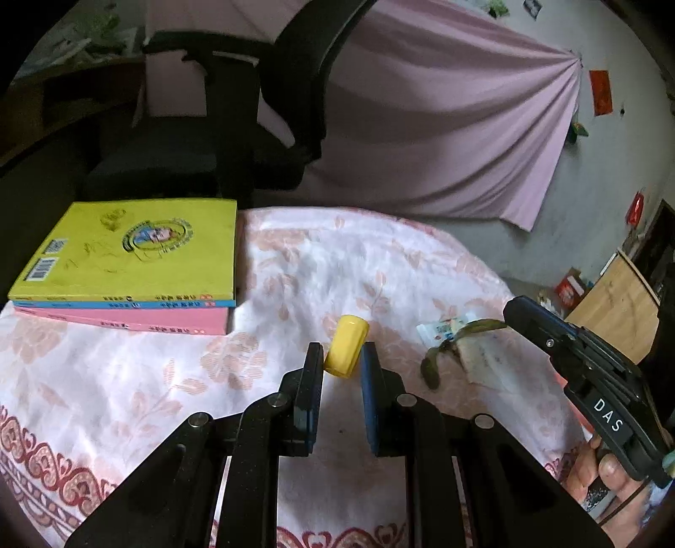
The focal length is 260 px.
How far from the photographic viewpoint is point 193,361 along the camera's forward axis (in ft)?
0.39

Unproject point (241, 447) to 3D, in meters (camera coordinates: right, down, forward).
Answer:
(-0.026, 0.043, 0.055)

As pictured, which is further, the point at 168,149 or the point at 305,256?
the point at 168,149

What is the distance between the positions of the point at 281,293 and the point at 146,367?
0.10m

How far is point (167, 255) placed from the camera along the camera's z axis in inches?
6.05

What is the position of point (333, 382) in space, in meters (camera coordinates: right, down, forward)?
(-0.003, 0.055, 0.137)

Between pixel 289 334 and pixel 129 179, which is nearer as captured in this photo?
pixel 289 334

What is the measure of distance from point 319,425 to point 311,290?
9.5 cm

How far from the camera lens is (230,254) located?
171mm

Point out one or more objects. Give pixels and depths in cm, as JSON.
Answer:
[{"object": "small yellow cylinder", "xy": [346, 352], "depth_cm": 12.0}, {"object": "dark wilted peel", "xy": [430, 371], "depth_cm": 16.4}, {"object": "black office chair", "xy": [253, 127], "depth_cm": 29.9}, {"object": "small printed wrapper", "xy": [439, 331], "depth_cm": 19.9}, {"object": "white paper scrap", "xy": [485, 363], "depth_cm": 17.9}, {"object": "floral tablecloth", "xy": [127, 380], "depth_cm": 9.7}]

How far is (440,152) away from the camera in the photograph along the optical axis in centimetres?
88.8

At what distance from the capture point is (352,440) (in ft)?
0.38

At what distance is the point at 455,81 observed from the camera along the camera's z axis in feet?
2.23

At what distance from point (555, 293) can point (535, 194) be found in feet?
4.60

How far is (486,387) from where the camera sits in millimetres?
163

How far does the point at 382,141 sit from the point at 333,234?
0.80m

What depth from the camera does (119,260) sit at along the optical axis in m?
0.14

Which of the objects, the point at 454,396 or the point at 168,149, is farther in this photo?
the point at 168,149
